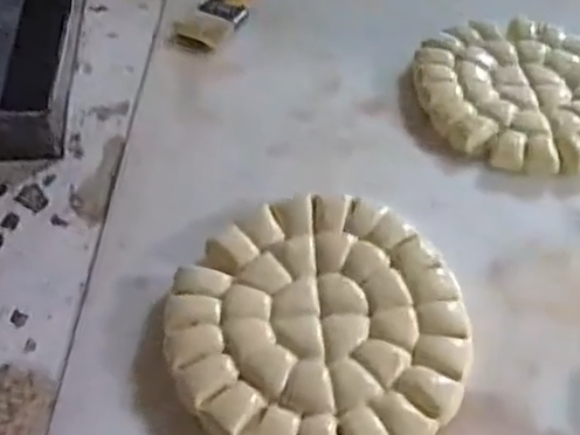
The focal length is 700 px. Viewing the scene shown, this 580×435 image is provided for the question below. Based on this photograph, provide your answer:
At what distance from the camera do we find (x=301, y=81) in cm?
84.9

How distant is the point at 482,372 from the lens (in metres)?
0.589

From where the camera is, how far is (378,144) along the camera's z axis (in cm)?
79.6

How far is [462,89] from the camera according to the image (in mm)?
817

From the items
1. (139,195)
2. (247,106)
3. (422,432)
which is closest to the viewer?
(422,432)

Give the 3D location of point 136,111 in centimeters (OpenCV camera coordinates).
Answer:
(-17.4, -12.0, 84.4)

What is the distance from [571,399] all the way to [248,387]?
27.5 cm

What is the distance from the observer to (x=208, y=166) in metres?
0.768

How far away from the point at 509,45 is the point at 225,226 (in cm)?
43.3

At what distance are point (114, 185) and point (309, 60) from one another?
0.279 metres

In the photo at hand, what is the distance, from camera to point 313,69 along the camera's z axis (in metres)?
0.859

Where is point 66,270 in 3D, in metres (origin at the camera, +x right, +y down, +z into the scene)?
(-0.211, 0.052, 0.694)

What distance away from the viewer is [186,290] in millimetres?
639

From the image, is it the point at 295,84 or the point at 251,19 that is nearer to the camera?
the point at 295,84

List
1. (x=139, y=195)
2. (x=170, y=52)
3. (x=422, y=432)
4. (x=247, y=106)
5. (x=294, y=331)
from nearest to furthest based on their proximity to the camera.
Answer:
1. (x=422, y=432)
2. (x=294, y=331)
3. (x=139, y=195)
4. (x=247, y=106)
5. (x=170, y=52)

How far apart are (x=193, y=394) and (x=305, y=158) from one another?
312 millimetres

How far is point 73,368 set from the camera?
0.618 m

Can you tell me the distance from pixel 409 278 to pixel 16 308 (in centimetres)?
36.3

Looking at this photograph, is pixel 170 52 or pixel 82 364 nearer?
pixel 82 364

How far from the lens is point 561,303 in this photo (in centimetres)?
62.7

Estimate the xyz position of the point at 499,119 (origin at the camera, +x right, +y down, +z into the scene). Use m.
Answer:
(0.240, -0.112, 0.788)

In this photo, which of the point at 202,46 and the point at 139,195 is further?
the point at 202,46

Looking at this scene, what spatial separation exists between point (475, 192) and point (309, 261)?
0.221 meters
